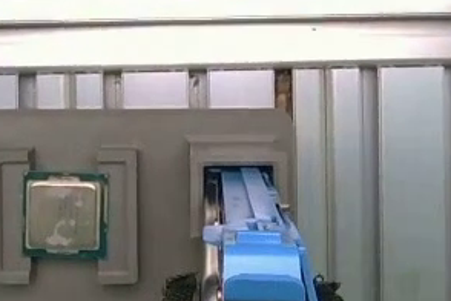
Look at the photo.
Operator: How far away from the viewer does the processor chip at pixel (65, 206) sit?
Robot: The camera is 25.9 centimeters from the processor chip at pixel (65, 206).
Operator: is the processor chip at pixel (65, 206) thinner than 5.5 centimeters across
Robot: yes
